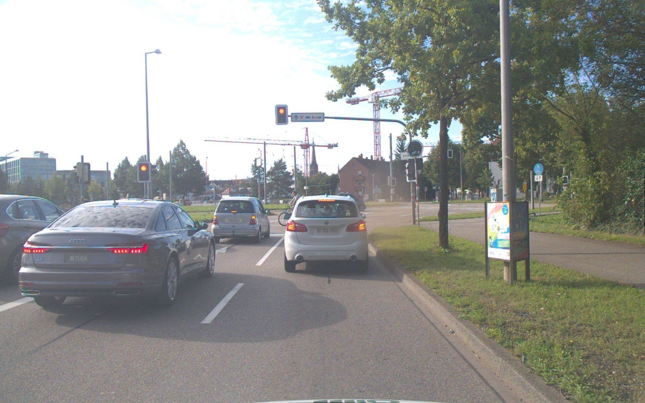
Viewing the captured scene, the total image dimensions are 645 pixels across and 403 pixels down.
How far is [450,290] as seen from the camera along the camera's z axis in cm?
774

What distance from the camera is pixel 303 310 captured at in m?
7.50

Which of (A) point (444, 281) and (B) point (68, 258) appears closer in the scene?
(B) point (68, 258)

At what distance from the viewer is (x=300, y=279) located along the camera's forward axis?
1031 centimetres

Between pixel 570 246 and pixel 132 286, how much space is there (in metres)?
10.6

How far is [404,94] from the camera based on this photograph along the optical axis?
41.1ft

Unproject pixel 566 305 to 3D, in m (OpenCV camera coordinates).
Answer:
(2.90, 1.25, 6.60)

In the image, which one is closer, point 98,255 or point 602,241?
point 98,255

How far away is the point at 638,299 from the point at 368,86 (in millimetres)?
9395

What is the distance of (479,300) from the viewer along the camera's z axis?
7.19 m

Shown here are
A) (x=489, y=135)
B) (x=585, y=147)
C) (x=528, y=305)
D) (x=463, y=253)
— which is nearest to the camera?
(x=528, y=305)

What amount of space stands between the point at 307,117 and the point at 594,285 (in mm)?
21838

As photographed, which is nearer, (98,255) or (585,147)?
(98,255)

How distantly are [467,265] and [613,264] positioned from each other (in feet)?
8.66

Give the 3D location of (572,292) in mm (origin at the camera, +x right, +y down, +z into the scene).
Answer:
(3414, 1247, 7551)

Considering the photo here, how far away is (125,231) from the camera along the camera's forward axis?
6.69 metres

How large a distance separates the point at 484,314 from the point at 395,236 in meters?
11.8

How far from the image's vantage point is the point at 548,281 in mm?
8502

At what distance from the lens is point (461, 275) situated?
9435 mm

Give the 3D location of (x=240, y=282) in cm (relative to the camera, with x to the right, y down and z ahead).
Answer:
(-160, 148, 995)

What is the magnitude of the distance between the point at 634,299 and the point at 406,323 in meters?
2.84

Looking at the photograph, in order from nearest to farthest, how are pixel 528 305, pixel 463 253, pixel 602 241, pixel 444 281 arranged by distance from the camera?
1. pixel 528 305
2. pixel 444 281
3. pixel 463 253
4. pixel 602 241

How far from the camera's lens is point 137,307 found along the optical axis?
684cm
